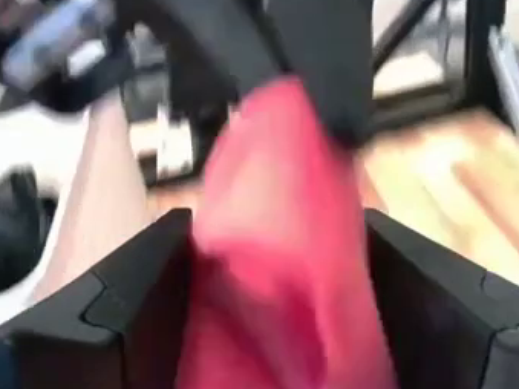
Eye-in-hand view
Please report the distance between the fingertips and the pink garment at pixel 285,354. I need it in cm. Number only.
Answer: 3.5
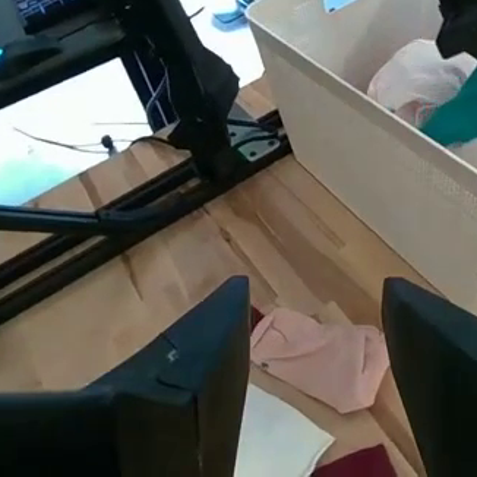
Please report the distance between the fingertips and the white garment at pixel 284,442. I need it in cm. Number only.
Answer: 35.5
